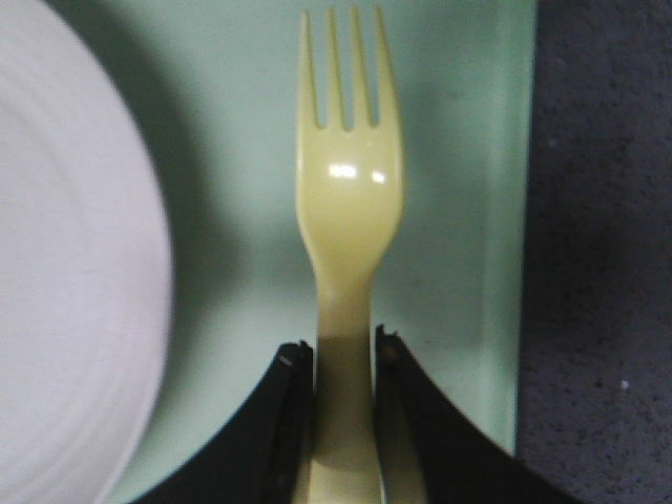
From where the camera is, is the point at (53, 242) the more distant one compared to the yellow fork seen at (348, 221)? True or false?

true

i need the depth for the point at (379, 369)

about 100 millimetres

Can you tell if the point at (38, 189) is more than 97 millimetres away from the camera? True or false?

true

Tell me how far into the scene the point at (33, 234) sits, measured from the camera.

about 180 millimetres

What's the depth of the point at (98, 163) in this frame?

about 176 millimetres

